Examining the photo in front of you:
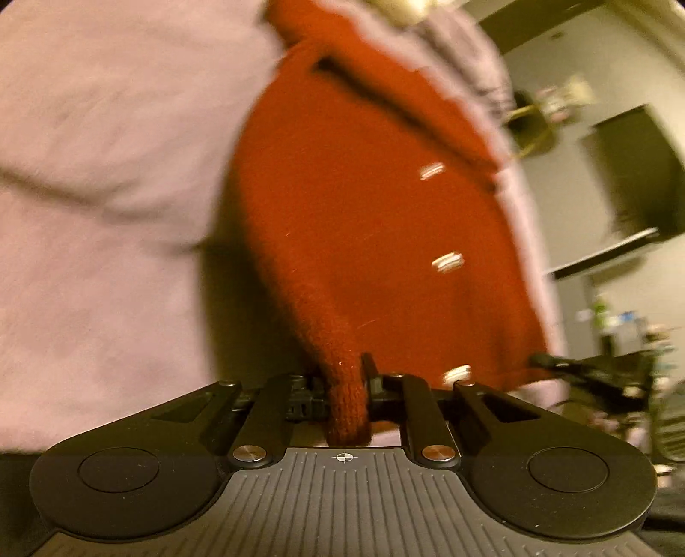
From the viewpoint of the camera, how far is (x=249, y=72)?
244 millimetres

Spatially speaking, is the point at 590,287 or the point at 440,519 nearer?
the point at 440,519

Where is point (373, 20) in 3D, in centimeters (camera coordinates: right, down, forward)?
(7.3, -58.2, 53.6)

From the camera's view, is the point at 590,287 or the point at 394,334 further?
the point at 590,287

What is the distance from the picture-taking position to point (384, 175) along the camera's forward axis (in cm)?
28.9

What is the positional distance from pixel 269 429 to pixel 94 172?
0.172 m

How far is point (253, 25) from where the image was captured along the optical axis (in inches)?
10.78

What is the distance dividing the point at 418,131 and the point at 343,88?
0.120 m

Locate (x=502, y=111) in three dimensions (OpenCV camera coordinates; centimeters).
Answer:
(53.6, -56.8, 85.9)

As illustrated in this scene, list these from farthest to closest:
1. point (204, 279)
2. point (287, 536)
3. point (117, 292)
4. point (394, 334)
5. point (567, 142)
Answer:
point (567, 142)
point (394, 334)
point (204, 279)
point (117, 292)
point (287, 536)

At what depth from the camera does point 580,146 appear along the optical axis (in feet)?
5.700

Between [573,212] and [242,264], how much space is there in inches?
91.91

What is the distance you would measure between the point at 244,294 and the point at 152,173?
0.312ft

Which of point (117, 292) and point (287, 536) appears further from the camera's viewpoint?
point (117, 292)

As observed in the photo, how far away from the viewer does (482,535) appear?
0.037m

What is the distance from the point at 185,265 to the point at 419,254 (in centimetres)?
19.8

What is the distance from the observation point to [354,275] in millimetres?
229

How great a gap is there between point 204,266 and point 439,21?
91.1 centimetres

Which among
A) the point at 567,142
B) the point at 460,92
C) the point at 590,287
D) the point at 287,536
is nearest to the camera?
the point at 287,536

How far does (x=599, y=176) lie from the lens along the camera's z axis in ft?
5.291

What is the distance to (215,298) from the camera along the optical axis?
17.5 centimetres

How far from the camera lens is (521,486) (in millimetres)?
45

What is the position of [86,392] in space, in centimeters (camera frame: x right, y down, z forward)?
(-12.3, 5.3, 11.3)
